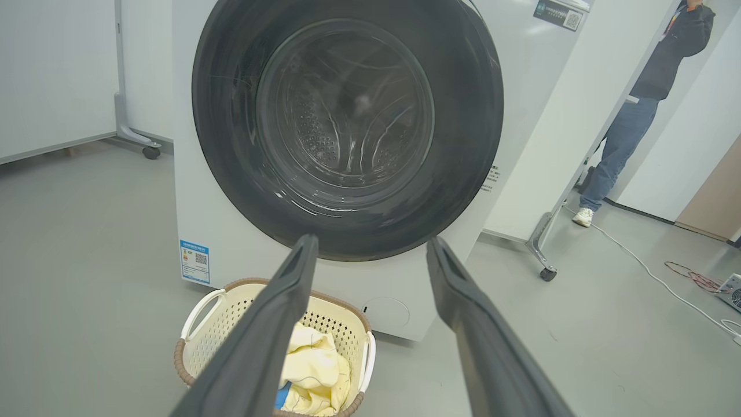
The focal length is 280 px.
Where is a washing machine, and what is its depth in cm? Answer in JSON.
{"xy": [343, 99], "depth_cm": 50.9}
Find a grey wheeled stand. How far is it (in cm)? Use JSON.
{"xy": [549, 271], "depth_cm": 121.5}
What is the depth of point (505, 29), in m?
0.400
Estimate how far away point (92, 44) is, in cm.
97.3
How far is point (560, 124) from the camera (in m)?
1.097
